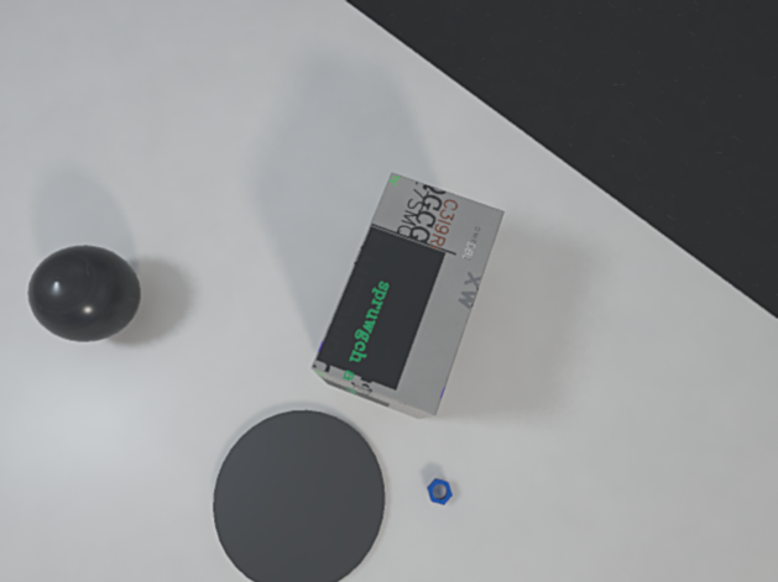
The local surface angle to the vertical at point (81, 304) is 54 deg.
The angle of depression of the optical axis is 74 deg.
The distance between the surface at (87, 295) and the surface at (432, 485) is 21.8 cm.
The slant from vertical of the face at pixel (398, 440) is 90 deg.
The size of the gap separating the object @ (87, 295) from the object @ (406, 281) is 12.0 cm.
